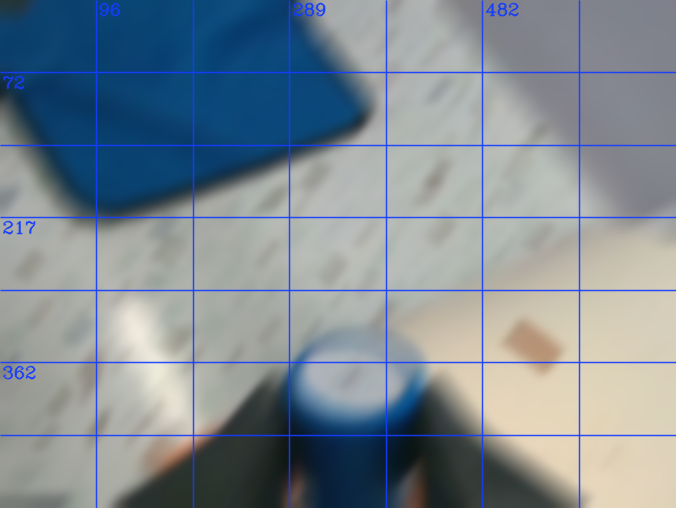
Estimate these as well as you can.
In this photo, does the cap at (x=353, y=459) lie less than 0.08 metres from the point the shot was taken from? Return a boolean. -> false
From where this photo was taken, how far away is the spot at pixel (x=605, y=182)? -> 0.645 metres
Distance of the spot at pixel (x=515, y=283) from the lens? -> 0.290 metres
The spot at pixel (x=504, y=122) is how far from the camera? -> 0.657 metres
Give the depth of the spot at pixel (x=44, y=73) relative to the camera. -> 0.564 metres
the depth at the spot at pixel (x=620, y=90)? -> 0.616 metres
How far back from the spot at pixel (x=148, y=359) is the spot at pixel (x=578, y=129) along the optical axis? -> 0.200 metres
